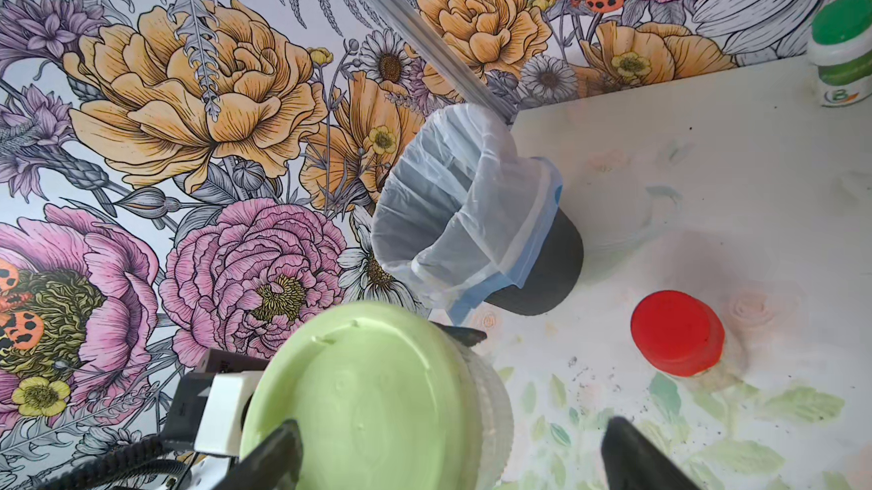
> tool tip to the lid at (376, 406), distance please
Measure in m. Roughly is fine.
about 0.03m
